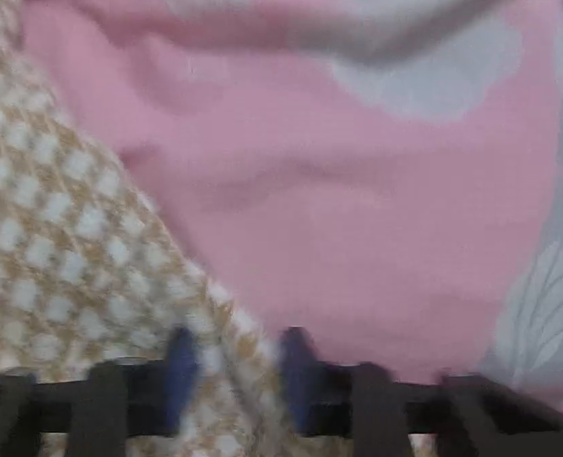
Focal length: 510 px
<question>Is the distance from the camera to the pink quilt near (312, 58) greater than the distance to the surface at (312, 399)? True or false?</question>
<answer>true</answer>
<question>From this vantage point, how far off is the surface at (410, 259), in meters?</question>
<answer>about 0.182 m</answer>
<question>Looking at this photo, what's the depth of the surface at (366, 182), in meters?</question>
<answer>about 0.188 m</answer>
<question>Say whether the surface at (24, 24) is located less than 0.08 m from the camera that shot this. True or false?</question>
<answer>false</answer>
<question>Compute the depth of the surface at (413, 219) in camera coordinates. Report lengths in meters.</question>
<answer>about 0.186 m</answer>
